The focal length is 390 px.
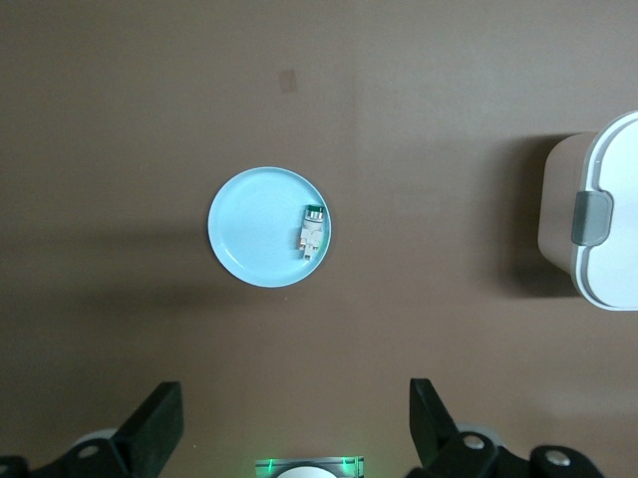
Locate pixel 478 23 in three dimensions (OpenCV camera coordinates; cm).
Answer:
(21.8, -30.8, 53.7)

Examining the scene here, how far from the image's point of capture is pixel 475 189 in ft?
1.936

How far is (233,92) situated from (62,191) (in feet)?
0.997

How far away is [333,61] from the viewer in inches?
21.51

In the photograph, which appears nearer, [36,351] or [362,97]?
[362,97]

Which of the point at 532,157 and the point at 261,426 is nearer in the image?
the point at 532,157

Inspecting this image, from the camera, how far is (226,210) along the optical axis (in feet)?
1.929

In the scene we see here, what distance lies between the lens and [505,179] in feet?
1.927

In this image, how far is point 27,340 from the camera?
0.638 m

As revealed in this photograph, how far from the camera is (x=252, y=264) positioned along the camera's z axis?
1.996 ft

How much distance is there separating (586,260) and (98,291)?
27.60 inches

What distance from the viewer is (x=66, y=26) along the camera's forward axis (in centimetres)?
53.2

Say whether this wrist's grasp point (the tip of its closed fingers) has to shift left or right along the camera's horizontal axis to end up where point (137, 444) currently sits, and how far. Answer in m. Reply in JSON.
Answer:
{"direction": "left", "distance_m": 0.045}

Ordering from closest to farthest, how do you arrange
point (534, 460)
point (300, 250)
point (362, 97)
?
point (534, 460) → point (362, 97) → point (300, 250)

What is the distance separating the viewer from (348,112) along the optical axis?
562 mm

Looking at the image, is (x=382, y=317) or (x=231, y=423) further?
(x=231, y=423)

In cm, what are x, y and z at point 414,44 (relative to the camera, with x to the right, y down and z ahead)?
(13.0, -28.1, 54.2)

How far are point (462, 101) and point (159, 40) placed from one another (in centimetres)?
43.9

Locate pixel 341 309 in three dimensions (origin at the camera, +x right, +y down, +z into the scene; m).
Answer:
(0.031, 0.108, 0.632)

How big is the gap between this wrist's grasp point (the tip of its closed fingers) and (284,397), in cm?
54.9

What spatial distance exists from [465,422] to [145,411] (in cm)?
69.3

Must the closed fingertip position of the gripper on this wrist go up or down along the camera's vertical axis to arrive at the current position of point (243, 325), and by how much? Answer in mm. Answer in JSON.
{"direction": "down", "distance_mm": 73}

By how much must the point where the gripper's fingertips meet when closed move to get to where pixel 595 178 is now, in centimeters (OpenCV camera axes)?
(32.4, -13.6, 27.5)

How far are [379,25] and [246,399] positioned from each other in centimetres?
62.9

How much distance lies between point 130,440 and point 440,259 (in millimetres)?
559

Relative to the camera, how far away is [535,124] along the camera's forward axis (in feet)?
1.868

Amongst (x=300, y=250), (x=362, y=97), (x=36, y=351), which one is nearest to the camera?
(x=362, y=97)
